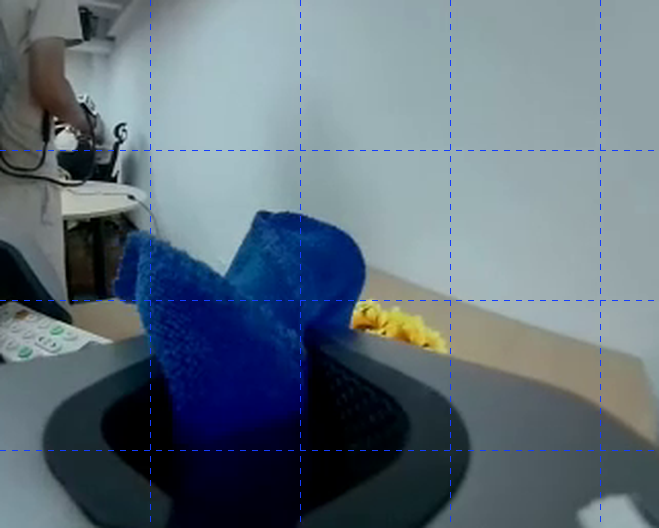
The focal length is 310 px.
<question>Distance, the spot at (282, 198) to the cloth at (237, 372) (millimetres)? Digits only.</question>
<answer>1219</answer>
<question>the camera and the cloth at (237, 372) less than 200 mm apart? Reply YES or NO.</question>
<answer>YES.</answer>
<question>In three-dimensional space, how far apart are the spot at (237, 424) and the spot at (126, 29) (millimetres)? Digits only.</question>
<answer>4046</answer>
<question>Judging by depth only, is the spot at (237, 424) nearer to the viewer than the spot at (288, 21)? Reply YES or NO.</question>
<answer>YES.</answer>
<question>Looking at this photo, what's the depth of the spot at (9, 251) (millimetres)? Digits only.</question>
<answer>158</answer>
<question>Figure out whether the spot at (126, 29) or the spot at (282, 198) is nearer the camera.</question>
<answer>spot at (282, 198)</answer>
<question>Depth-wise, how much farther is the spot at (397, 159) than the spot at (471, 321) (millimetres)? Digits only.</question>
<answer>121</answer>
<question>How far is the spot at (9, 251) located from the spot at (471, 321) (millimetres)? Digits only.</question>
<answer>848</answer>
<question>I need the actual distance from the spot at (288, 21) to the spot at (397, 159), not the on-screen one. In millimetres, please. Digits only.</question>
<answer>744</answer>
